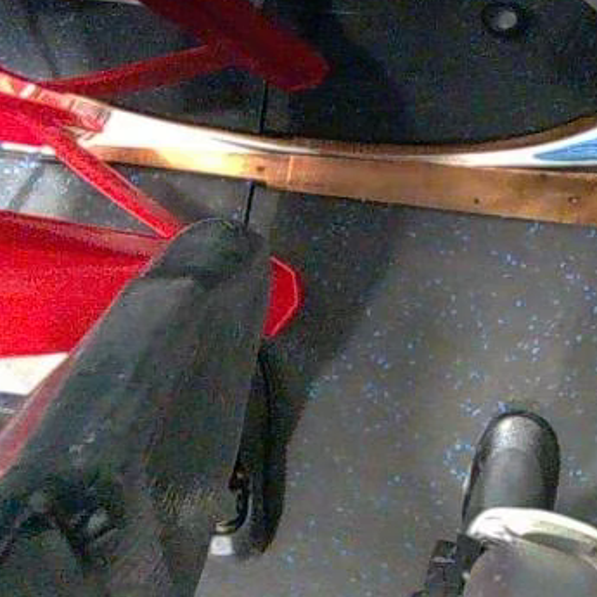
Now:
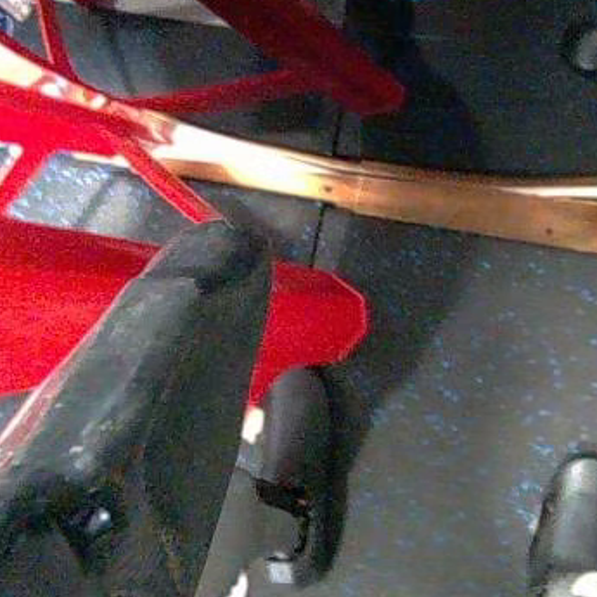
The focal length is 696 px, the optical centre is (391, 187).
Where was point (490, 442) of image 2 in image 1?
[423, 406]
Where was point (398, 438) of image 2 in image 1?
[334, 408]
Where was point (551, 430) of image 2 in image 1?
[480, 391]
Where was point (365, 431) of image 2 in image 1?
[302, 404]
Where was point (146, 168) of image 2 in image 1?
[73, 155]
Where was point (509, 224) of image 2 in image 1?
[437, 194]
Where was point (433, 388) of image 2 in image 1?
[365, 357]
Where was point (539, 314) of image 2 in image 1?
[466, 280]
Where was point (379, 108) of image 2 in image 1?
[302, 83]
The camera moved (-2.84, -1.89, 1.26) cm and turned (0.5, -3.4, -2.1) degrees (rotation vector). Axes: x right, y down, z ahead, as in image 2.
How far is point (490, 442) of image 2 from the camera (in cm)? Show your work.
Same point in image 1: (423, 406)
Lens distortion: small
Without the rotation = (423, 406) rotated by (-0.5, 3.4, 2.1) degrees = (456, 415)
Disparity in x = 456 - 490 = -34 px
Pixels from centre = 456 - 391 = 65 px
Depth = (focal length · move right - pixels from centre · move ahead) / disparity = (696 · (-2.84) - 65 · 1.26) / (-34) = (-1976.64 - 81.9) / (-34) = -2058.54 / (-34) = 60.5 cm
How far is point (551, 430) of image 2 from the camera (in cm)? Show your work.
Same point in image 1: (480, 391)
Lens distortion: small
Without the rotation = (480, 391) rotated by (-0.5, 3.4, 2.1) degrees = (515, 403)
Disparity in x = 515 - 551 = -36 px
Pixels from centre = 515 - 391 = 124 px
Depth = (focal length · move right - pixels from centre · move ahead) / disparity = (696 · (-2.84) - 124 · 1.26) / (-36) = (-1976.64 - 156.24) / (-36) = -2132.88 / (-36) = 59.2 cm
